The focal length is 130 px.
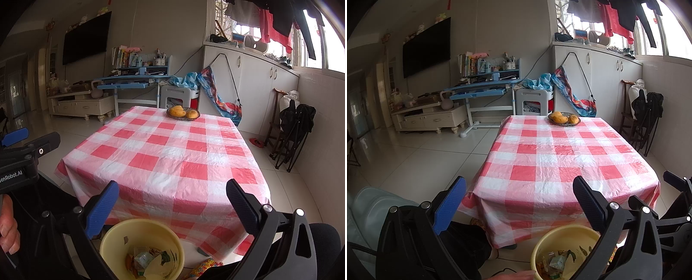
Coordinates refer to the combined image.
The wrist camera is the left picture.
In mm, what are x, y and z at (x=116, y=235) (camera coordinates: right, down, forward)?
(-161, 265, 293)

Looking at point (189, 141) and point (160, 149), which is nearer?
point (160, 149)

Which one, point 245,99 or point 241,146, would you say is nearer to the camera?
point 241,146

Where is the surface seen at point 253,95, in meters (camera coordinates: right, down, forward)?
(0.854, -0.515, 1.138)

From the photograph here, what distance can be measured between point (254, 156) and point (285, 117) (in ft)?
1.590

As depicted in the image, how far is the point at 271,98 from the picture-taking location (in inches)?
42.71

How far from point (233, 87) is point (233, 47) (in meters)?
0.437

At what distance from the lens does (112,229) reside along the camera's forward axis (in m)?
0.275

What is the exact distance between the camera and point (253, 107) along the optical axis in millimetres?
1203

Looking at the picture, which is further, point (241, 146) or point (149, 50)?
point (149, 50)

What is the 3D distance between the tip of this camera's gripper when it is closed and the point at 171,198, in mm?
97

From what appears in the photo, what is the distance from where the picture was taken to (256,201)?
0.074 metres

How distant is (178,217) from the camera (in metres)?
0.247

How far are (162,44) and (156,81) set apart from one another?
59.8 centimetres

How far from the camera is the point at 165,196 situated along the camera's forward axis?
0.211 m

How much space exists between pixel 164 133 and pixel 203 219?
0.279 m

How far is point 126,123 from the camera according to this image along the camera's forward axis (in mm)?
465

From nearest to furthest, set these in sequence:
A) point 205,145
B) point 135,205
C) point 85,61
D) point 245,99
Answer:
point 135,205
point 205,145
point 245,99
point 85,61

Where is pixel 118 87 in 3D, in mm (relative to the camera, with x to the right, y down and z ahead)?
(-511, -541, 1090)

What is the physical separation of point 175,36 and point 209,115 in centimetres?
129.4

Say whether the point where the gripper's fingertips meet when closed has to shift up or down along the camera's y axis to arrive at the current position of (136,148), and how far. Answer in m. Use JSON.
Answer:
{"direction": "up", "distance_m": 0.025}

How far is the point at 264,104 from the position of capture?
3.762ft

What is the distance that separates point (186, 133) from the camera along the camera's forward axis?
427 millimetres

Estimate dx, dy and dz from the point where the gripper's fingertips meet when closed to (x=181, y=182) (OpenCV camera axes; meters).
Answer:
(0.015, 0.034, 0.109)

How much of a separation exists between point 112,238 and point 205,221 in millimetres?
262

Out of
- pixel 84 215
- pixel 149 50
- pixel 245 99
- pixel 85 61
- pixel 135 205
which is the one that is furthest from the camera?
pixel 85 61

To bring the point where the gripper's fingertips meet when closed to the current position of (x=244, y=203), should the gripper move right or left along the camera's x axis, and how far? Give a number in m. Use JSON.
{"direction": "right", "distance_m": 0.050}
